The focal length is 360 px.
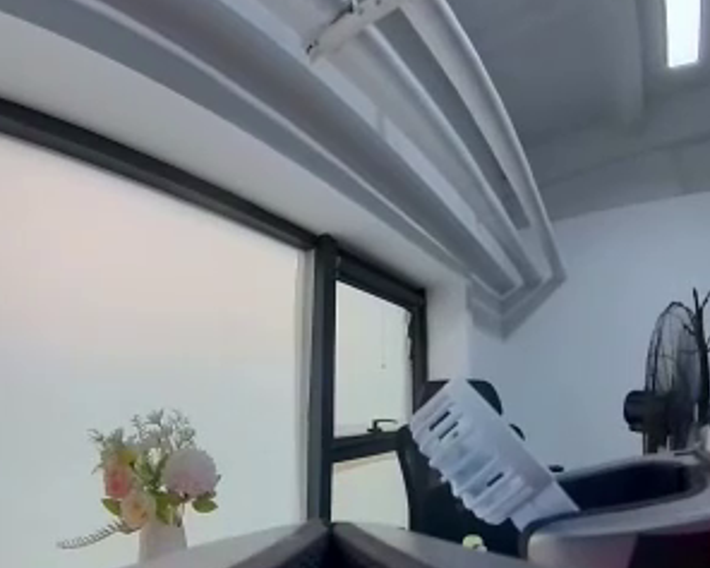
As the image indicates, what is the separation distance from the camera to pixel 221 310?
3.838 feet

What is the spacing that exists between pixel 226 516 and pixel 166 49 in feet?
4.514

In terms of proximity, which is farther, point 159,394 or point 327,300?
point 327,300

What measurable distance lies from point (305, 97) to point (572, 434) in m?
2.700

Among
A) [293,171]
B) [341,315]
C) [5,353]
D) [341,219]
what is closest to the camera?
[5,353]

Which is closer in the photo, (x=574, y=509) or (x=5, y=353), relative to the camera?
(x=574, y=509)

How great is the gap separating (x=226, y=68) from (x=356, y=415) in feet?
4.717

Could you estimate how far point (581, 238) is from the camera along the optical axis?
2.685 m

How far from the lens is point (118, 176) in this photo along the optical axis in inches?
37.79

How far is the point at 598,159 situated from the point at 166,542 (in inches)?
142.13

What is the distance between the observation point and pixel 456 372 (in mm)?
1994

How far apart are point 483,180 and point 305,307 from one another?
94.0 centimetres

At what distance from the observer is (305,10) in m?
0.818

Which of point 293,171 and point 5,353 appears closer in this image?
point 5,353

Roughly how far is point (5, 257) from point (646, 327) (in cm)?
335.2

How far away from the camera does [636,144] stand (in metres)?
2.600

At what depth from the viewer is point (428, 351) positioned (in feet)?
6.977

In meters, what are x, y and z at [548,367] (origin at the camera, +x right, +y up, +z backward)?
(1.484, -0.603, -2.555)

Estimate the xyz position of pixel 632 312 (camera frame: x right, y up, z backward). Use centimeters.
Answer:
(202.8, -14.6, -232.5)

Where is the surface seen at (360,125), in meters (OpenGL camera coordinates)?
(0.025, 0.566, -1.271)

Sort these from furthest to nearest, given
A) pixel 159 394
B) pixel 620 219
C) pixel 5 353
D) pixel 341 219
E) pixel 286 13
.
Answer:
pixel 620 219
pixel 341 219
pixel 159 394
pixel 286 13
pixel 5 353

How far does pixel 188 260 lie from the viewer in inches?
43.69

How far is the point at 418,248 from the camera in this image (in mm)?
1676
